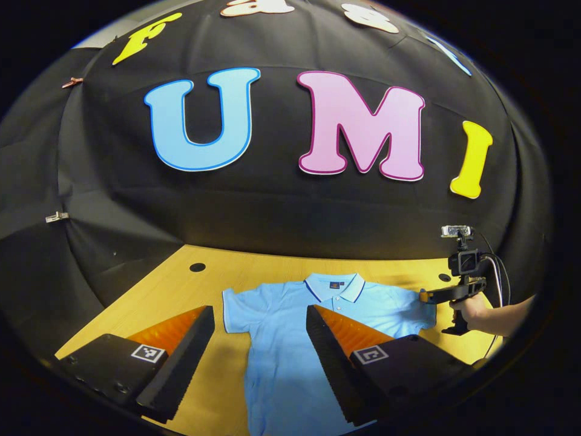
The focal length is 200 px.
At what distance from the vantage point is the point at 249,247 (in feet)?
2.049

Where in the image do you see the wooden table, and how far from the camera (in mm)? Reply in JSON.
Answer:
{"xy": [166, 290], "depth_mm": 414}

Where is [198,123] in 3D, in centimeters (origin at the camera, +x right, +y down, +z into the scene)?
(-22.2, -27.4, 39.8)

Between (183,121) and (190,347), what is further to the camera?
(183,121)

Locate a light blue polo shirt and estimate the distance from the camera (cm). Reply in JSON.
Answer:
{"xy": [281, 363], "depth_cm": 25.1}

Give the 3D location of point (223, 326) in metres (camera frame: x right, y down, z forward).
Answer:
(-0.134, 0.261, 0.337)

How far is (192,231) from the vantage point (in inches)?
23.55

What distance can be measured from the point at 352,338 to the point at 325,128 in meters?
0.446

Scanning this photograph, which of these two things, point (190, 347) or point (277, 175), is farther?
point (277, 175)

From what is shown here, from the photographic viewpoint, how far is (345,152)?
43.1 centimetres

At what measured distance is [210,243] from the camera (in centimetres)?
63.3

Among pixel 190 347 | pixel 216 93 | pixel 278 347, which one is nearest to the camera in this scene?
pixel 190 347

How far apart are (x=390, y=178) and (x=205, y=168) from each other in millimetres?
476

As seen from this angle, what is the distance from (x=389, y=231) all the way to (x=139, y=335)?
602mm

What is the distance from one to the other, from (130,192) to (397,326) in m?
0.885

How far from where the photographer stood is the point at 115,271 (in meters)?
0.502

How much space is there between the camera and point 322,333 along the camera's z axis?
10.5 centimetres

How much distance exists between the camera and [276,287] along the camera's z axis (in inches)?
19.65

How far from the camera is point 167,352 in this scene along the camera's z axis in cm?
6.0
